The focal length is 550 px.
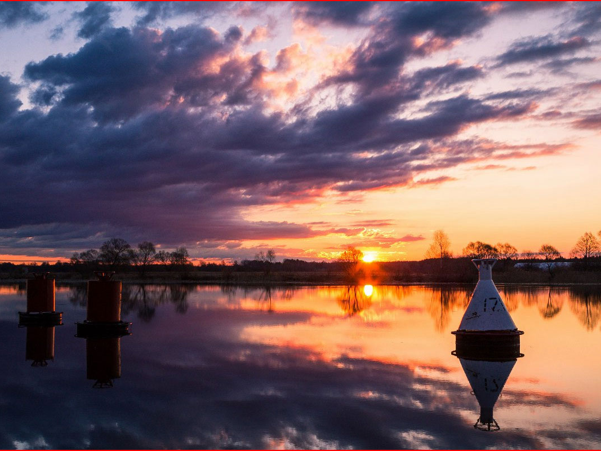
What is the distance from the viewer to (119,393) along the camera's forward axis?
439 inches

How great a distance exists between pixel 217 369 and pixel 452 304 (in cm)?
2366

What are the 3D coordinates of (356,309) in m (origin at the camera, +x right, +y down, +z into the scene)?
(3.24, 4.82, 31.81)

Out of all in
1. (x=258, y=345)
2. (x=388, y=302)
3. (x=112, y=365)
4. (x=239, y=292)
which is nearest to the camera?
(x=112, y=365)

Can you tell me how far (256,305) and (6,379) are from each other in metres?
21.5

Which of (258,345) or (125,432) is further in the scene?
(258,345)

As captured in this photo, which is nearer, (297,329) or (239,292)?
(297,329)

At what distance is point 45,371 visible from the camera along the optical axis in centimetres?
1342

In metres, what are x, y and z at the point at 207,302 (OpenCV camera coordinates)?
(-6.10, 5.06, 36.20)

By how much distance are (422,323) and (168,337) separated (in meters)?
11.0

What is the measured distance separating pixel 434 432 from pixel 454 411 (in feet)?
4.32

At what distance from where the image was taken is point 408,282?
73500 millimetres

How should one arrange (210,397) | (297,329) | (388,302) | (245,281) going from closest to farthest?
1. (210,397)
2. (297,329)
3. (388,302)
4. (245,281)

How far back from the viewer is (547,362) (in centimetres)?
1521

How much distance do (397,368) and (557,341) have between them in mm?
8423

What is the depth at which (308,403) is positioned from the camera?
1032cm

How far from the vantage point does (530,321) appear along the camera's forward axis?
25044 millimetres

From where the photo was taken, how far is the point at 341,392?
36.8 ft

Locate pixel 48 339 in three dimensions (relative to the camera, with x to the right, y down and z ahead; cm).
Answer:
(-869, 392, 1897)

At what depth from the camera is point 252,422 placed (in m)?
9.12

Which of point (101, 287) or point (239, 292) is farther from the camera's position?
point (239, 292)

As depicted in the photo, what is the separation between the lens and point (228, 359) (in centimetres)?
1485

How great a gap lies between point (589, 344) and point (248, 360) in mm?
12030
